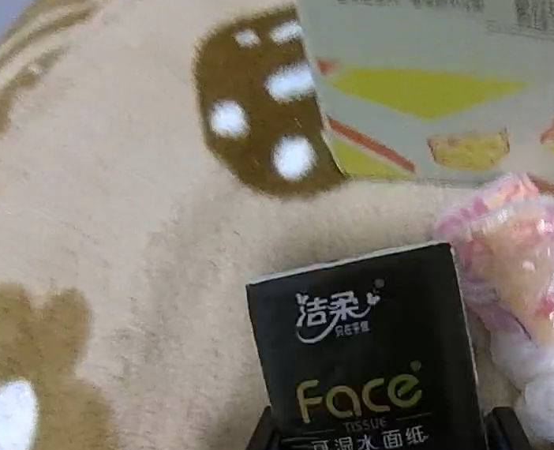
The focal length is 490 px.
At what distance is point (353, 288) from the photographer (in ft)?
0.318

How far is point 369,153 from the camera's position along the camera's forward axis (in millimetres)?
172

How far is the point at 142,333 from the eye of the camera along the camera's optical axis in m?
0.183

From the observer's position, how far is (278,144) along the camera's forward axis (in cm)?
20.6

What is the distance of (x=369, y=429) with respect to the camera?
9.2 centimetres

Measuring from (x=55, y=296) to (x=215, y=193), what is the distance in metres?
0.085

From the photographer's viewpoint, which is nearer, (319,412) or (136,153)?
(319,412)

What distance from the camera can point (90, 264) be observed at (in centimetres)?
20.2

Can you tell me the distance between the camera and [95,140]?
233mm

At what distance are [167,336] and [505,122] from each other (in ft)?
0.461

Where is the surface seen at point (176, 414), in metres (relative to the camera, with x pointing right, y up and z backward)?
(-0.039, -0.067, -0.166)

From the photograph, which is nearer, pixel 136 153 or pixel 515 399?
pixel 515 399

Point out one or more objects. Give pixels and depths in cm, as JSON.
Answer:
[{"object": "cardboard box", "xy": [552, 127], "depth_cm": 13.2}, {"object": "black tissue pack", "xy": [369, 387], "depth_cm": 9.3}]

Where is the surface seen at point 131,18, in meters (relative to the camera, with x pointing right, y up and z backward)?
(-0.094, 0.126, -0.270)

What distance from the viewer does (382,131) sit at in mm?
157

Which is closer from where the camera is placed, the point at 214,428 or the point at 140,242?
the point at 214,428

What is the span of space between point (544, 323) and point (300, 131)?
12.5 cm

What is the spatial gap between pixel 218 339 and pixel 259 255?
3.6cm
